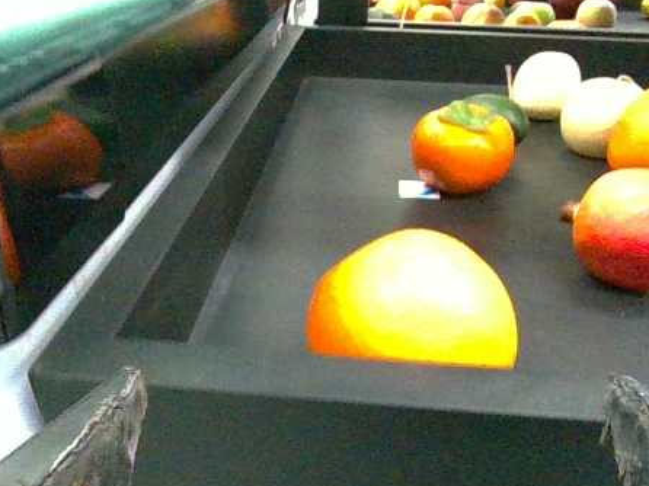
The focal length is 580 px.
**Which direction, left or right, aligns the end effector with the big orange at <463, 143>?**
right

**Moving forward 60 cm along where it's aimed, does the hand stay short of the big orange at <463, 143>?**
no

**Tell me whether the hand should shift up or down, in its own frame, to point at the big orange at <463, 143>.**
down

